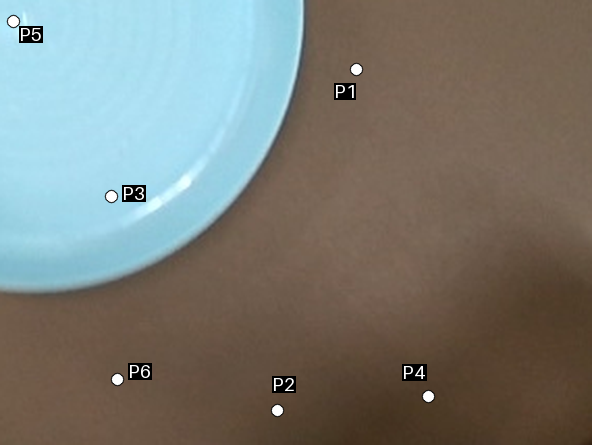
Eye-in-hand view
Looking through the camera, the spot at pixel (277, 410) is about 328 mm away.
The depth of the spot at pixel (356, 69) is 313 mm.
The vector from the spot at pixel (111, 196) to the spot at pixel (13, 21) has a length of 69 mm.
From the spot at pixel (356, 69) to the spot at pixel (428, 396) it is 139 mm.
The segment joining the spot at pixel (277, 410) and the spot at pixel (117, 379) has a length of 67 mm.
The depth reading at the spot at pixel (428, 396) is 345 mm.
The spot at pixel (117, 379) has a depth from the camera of 308 mm.
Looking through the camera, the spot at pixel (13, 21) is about 273 mm away.
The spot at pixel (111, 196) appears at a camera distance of 290 mm.
